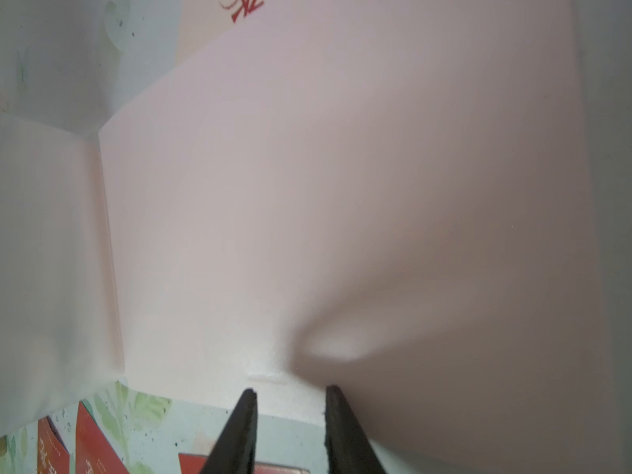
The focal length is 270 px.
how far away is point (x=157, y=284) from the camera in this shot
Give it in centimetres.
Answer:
Point (x=157, y=284) lies at roughly 14.6 cm from the camera.
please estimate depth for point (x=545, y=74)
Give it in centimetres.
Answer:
The distance from the camera to point (x=545, y=74) is 7.1 cm.
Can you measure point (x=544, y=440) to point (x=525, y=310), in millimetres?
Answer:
distance from point (x=544, y=440) to point (x=525, y=310) is roughly 31 mm
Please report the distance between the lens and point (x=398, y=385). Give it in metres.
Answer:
Relative to the camera, point (x=398, y=385) sits at a depth of 0.088 m.
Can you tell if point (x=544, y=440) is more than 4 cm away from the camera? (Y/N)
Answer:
Y
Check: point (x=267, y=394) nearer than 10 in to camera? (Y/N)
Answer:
Y
